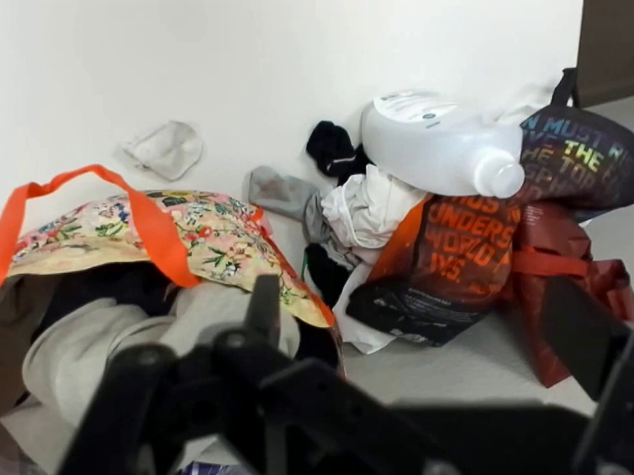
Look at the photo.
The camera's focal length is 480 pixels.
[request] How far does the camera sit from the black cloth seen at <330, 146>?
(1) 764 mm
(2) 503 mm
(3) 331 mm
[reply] (1) 764 mm
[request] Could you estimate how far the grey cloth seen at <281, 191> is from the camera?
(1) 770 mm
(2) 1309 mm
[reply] (1) 770 mm
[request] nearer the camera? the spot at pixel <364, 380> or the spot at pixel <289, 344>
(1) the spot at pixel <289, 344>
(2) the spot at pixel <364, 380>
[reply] (1) the spot at pixel <289, 344>
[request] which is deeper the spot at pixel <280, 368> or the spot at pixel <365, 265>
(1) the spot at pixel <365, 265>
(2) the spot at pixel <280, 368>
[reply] (1) the spot at pixel <365, 265>
